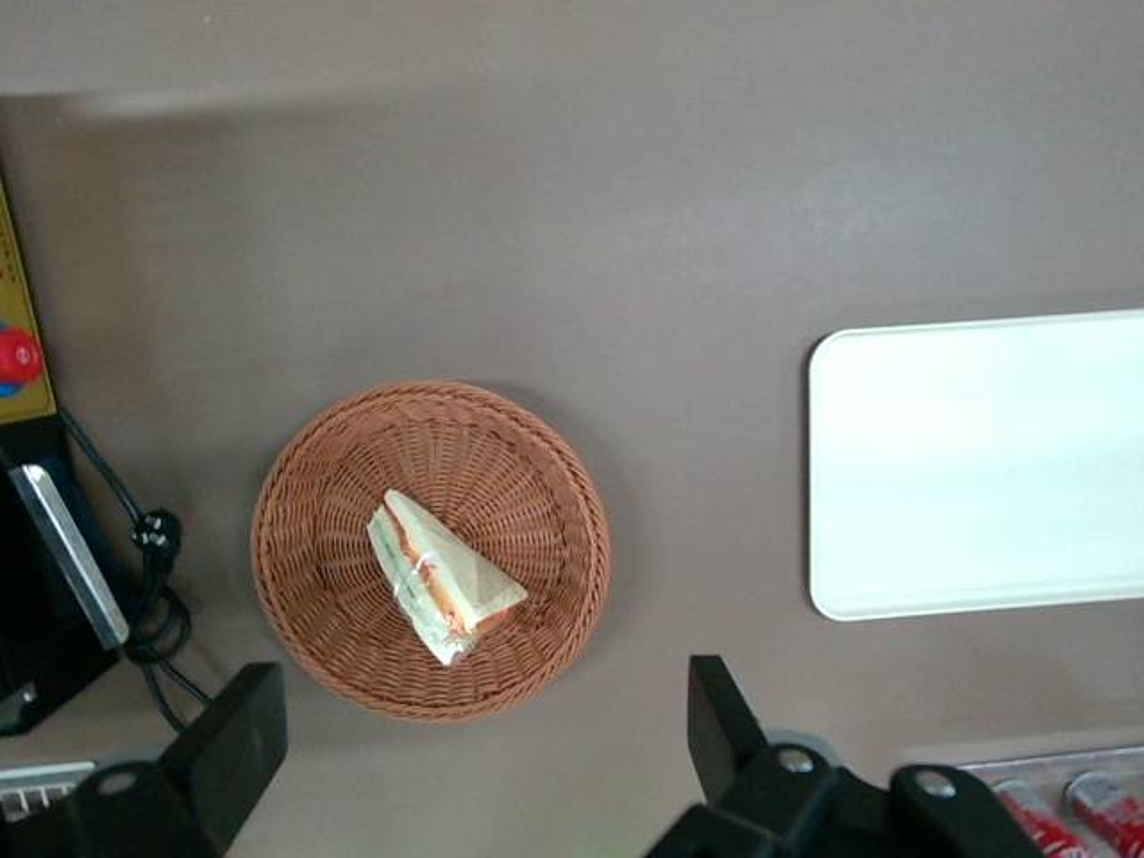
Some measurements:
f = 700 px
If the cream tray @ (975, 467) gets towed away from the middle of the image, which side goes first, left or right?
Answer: right
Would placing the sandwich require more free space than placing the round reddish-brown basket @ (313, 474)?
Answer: no
